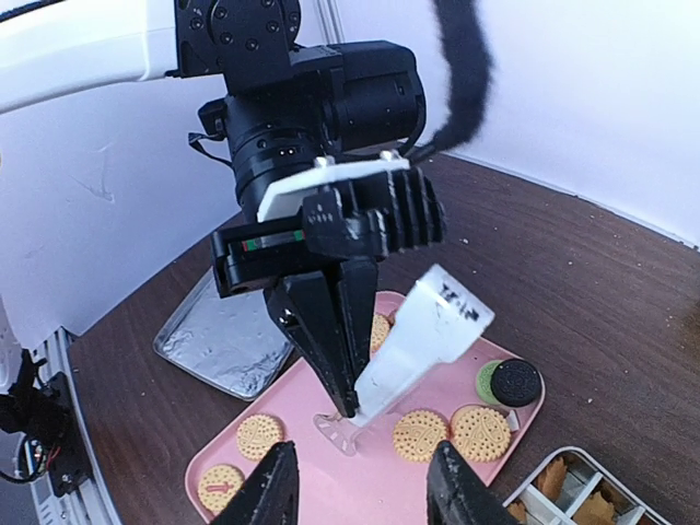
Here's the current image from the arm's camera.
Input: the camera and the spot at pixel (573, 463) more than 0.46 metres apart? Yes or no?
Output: No.
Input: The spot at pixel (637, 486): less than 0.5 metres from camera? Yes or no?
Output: Yes.
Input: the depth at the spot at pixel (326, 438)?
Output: 31.2 centimetres.
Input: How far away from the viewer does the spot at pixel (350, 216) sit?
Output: 9.9 centimetres.
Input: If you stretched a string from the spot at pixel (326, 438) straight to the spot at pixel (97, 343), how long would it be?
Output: 39.7 centimetres.
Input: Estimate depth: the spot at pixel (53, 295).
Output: 48.0 centimetres.
